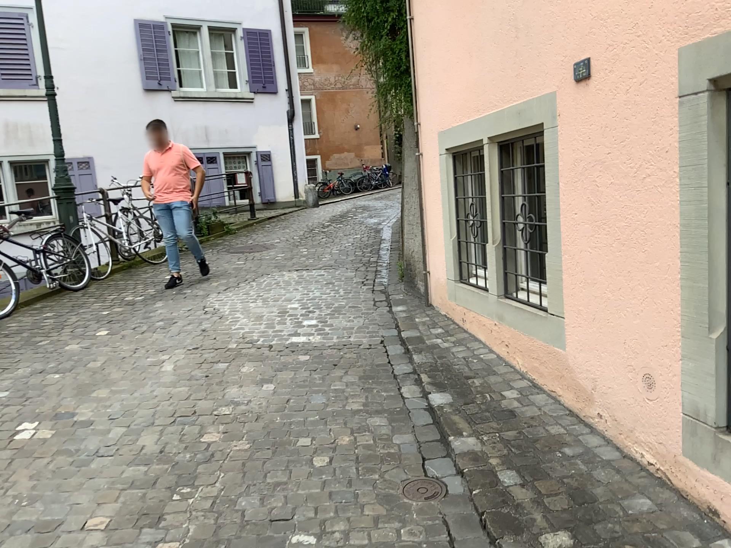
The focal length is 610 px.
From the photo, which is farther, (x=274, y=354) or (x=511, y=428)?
(x=274, y=354)

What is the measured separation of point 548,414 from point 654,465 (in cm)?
60

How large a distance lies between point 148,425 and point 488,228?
7.18 feet

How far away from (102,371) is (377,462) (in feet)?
6.98

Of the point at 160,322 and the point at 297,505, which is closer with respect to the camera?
the point at 297,505

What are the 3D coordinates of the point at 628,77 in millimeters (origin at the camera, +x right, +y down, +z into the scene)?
(978, -718, 2205)

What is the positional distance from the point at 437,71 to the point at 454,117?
45cm

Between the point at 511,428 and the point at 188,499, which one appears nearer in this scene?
the point at 188,499

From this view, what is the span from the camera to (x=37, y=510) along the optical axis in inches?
94.3

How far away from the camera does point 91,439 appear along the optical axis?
2973 mm

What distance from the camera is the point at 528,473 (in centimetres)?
241

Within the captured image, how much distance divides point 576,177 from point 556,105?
345 mm

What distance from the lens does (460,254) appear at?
4.22 metres

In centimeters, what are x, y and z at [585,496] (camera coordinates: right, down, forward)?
(83, 82, 222)

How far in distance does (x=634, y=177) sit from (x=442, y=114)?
201 centimetres

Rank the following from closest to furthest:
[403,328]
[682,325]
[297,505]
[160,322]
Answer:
[682,325] < [297,505] < [403,328] < [160,322]

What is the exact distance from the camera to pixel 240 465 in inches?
106

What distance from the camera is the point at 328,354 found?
13.0 feet

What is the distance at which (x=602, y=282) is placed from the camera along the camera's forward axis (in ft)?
8.16

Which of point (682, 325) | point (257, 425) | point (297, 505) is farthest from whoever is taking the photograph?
point (257, 425)

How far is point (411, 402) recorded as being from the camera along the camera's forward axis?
3188mm

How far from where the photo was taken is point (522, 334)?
3.26 m

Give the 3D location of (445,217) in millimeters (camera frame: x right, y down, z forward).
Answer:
(614, -409, 4320)
